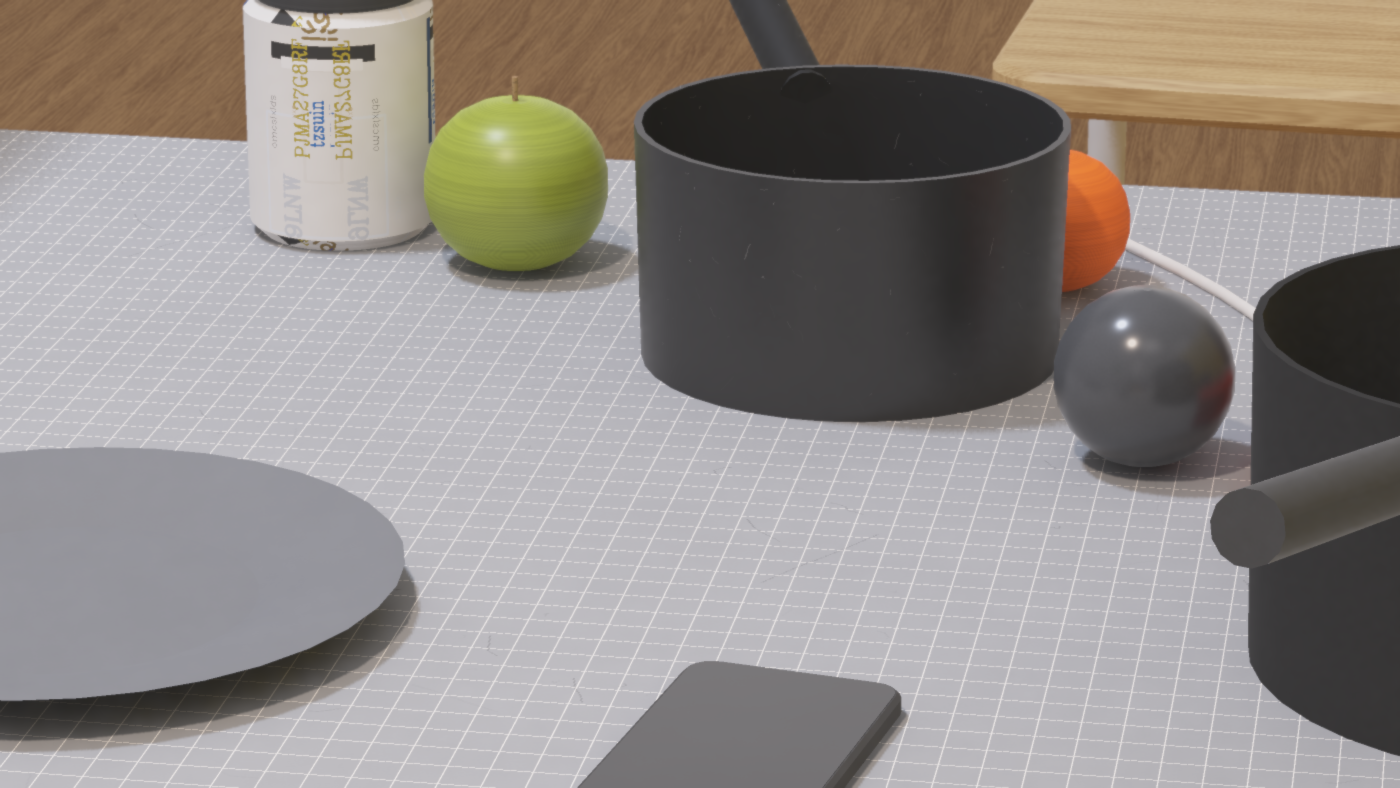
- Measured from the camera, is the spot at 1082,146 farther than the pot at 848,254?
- Yes.
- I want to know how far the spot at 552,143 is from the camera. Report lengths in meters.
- 1.83 m.
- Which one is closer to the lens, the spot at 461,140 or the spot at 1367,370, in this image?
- The spot at 1367,370.
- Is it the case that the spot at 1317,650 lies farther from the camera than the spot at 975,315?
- No.
